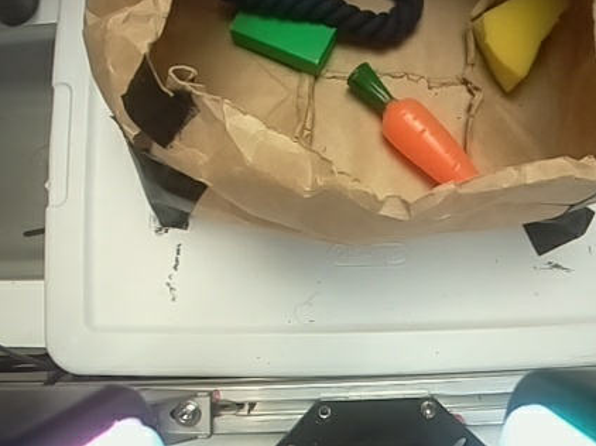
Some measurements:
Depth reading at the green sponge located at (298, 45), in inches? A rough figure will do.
11 inches
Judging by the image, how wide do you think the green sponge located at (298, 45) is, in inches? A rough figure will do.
1 inch
